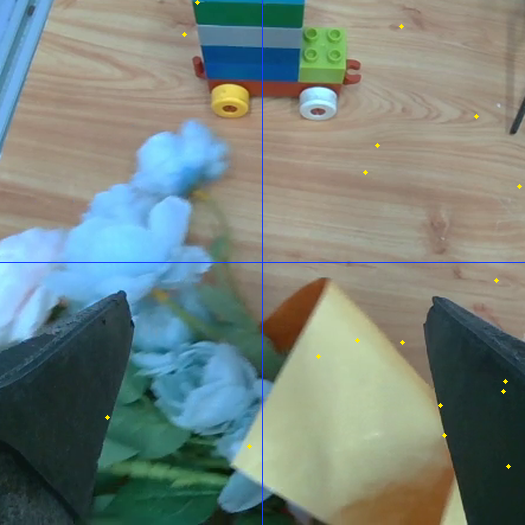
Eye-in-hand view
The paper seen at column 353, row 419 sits nine centimetres from the gripper's fingertips.
